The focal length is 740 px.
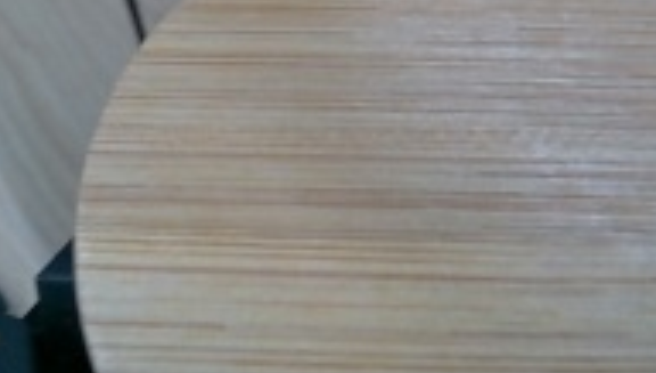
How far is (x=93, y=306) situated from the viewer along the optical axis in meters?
0.069

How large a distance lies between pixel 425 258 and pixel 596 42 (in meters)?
0.032

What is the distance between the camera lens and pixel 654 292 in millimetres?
65

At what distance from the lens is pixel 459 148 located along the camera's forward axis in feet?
0.239

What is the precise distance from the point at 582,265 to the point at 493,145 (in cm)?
1.5

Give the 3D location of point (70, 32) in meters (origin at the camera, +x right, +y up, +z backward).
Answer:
(-0.188, 0.114, -0.562)

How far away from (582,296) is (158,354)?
37mm

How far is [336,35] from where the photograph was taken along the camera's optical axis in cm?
8.0

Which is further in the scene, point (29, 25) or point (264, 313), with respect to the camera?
point (29, 25)

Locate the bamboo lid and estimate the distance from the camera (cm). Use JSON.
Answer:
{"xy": [534, 213], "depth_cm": 6.9}

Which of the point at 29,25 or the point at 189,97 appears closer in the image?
the point at 189,97

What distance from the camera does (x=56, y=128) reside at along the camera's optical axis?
51.2 cm

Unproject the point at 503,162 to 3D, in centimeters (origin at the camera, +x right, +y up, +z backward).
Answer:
(1.7, 0.2, -7.2)

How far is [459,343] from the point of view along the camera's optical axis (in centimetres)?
6.4

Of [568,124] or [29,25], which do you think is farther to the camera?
[29,25]

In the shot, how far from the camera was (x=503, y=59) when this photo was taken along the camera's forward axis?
77 mm

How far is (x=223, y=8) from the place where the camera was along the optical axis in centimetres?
8.3
